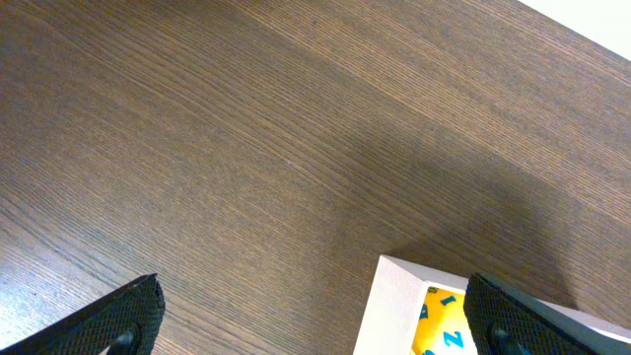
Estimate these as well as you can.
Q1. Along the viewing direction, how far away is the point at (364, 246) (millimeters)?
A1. The camera sees the point at (364, 246) at a depth of 282 mm.

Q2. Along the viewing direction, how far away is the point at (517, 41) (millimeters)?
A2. The camera sees the point at (517, 41) at a depth of 309 mm.

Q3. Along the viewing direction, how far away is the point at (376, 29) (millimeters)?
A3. The camera sees the point at (376, 29) at a depth of 305 mm.

